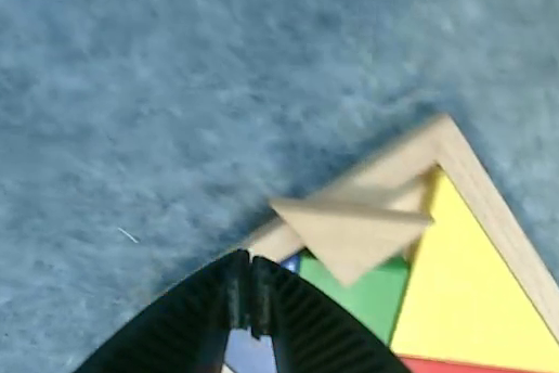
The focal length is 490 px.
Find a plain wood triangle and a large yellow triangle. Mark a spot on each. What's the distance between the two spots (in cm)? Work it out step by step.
Plain wood triangle: at (352, 236), depth ≈ 14.8 cm
Large yellow triangle: at (468, 312), depth ≈ 16.4 cm
Gap across the image ≈ 4.9 cm
Depth gap = 16.4 − 14.8 = 1.6 cm
Distance = √(gap across the image² + depth gap²) = √(4.9² + 1.6²) = 5.2 cm
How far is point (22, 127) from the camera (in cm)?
15.1
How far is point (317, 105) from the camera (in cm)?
14.6
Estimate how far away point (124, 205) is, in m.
0.161
